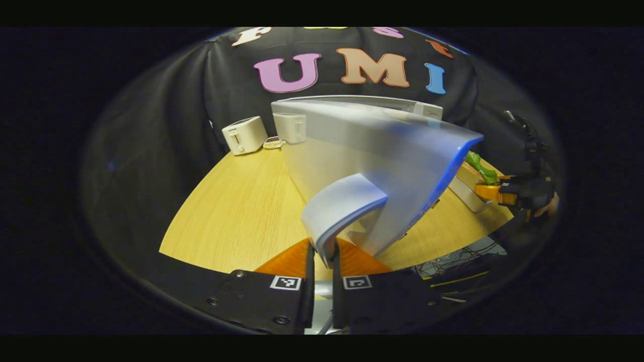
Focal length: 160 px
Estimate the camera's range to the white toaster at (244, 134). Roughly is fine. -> 56 cm
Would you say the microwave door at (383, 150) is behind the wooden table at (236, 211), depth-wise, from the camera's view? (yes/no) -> no
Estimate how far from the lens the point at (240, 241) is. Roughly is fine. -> 27 cm
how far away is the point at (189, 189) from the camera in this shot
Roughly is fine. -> 58 cm
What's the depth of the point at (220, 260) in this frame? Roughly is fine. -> 23 cm
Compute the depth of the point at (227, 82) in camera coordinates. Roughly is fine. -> 52 cm
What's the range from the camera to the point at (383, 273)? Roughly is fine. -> 8 cm
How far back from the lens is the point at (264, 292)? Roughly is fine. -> 6 cm
